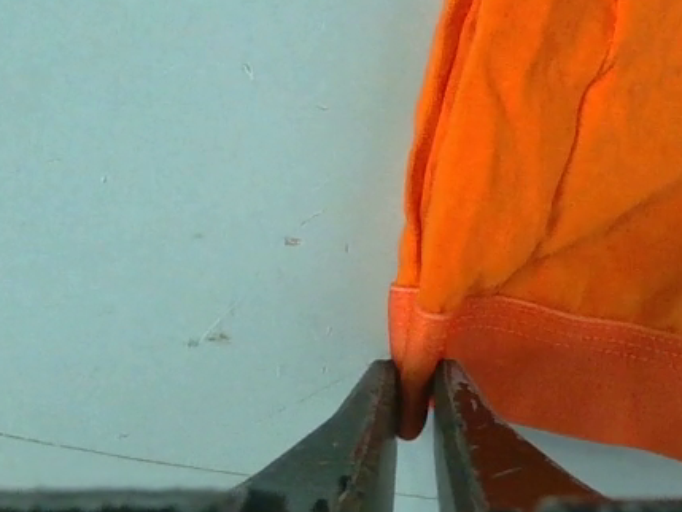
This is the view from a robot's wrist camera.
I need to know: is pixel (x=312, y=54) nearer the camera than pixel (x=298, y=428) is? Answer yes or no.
Yes.

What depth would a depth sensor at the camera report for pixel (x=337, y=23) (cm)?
13.0cm.

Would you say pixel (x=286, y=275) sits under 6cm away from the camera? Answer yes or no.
No.

